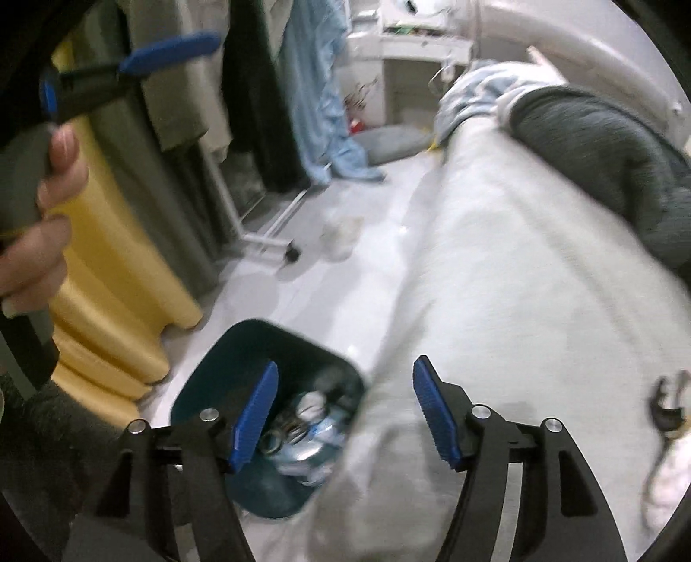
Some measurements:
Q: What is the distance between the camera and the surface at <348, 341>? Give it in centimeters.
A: 63.8 centimeters
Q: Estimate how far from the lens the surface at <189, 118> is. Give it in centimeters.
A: 31.9 centimeters
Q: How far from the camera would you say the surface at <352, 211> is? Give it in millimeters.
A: 958 millimeters
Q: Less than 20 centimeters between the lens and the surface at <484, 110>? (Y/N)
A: N
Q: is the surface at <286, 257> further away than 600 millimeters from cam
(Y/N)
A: Y
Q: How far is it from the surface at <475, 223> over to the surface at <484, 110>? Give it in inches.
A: 18.8 inches
